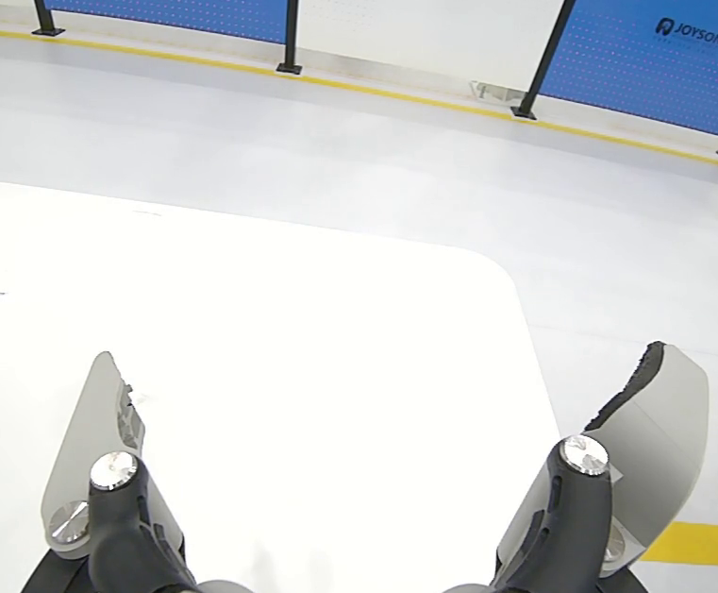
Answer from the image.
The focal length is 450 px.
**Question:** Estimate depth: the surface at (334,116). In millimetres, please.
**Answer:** 2193

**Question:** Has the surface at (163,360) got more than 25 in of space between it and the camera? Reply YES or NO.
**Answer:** NO

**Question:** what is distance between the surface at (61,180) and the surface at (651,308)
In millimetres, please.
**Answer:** 2059

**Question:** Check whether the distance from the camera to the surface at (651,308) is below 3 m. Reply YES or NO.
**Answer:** YES

